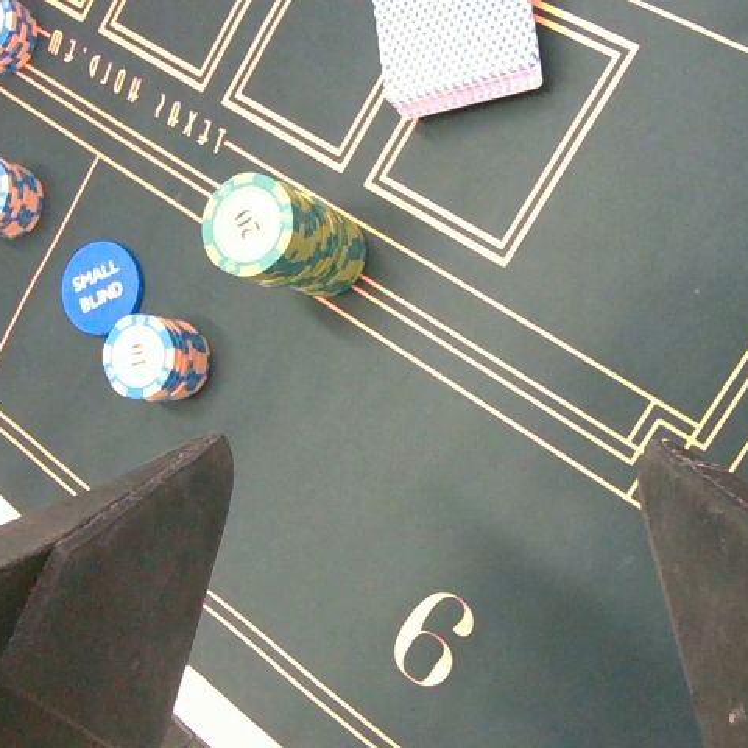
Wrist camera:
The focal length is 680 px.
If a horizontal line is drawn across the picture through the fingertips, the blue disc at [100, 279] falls above it.
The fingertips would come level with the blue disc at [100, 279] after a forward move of 7.1 in.
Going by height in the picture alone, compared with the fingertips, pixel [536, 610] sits lower.
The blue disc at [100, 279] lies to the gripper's left.
